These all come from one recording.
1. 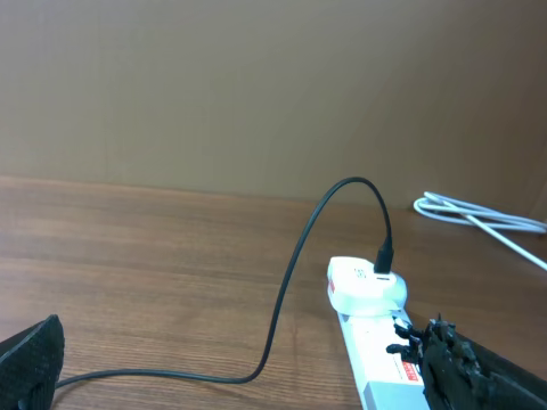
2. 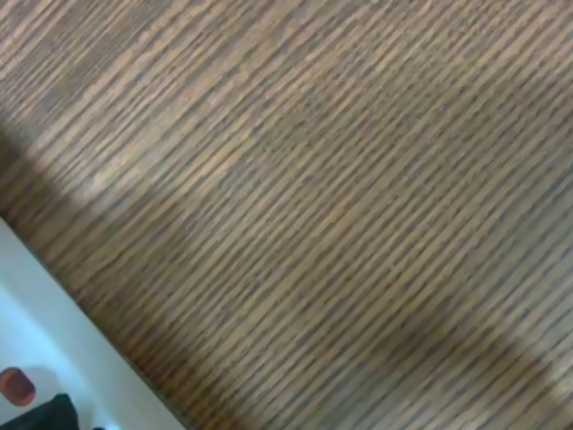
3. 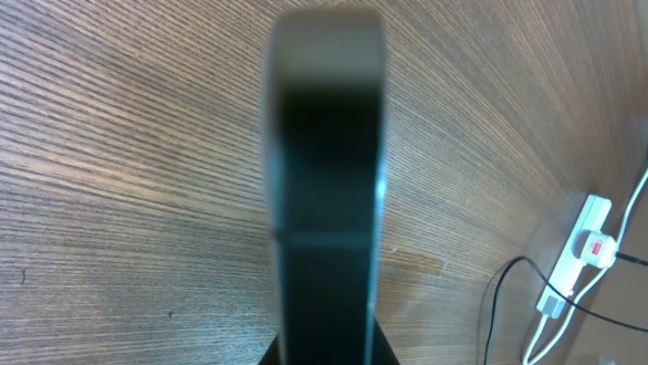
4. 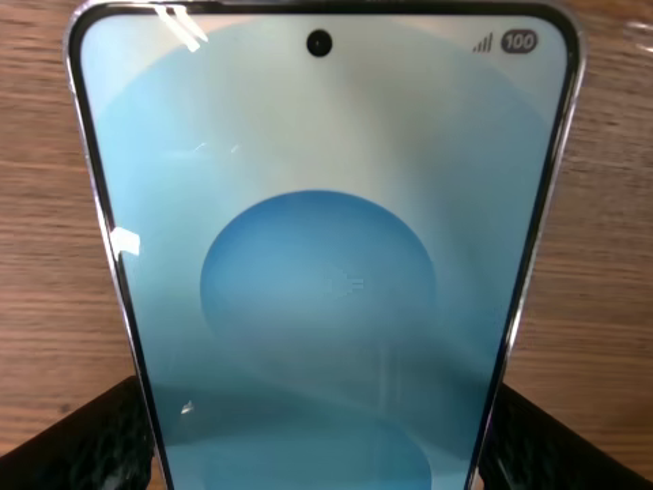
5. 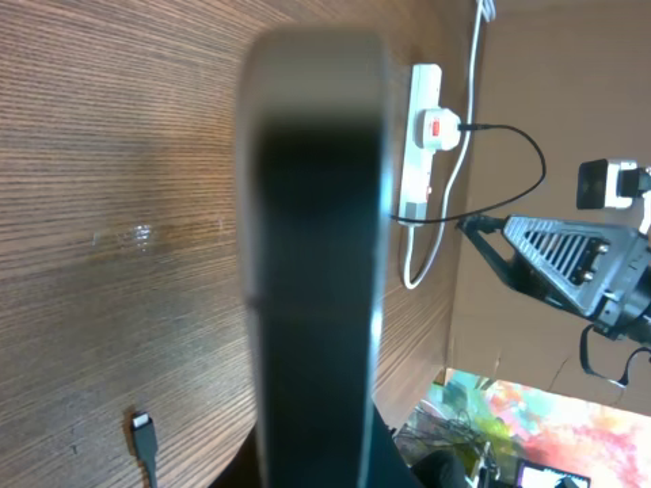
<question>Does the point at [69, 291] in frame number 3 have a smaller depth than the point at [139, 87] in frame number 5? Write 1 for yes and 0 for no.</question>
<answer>1</answer>
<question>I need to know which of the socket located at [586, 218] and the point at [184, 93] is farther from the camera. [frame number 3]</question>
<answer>socket located at [586, 218]</answer>
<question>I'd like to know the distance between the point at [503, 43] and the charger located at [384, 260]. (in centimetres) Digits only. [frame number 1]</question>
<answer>42</answer>
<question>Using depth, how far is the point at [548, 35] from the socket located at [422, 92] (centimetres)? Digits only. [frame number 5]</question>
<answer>44</answer>
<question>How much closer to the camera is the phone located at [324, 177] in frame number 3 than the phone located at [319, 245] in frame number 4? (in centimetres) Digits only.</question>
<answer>3</answer>
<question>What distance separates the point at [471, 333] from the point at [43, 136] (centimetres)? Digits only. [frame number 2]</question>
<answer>10</answer>
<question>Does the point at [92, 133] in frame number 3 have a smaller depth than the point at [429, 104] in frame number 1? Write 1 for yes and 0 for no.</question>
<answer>1</answer>
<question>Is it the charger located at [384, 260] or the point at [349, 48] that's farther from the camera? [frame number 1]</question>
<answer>point at [349, 48]</answer>
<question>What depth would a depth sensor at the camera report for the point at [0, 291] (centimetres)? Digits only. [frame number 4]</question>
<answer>11</answer>
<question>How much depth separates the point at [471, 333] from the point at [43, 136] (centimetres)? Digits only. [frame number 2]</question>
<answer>2</answer>
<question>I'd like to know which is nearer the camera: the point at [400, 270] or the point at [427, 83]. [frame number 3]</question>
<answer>point at [427, 83]</answer>
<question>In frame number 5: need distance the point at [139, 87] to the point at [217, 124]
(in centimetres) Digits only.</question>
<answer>6</answer>
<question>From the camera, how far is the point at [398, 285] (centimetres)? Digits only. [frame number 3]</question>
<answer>29</answer>
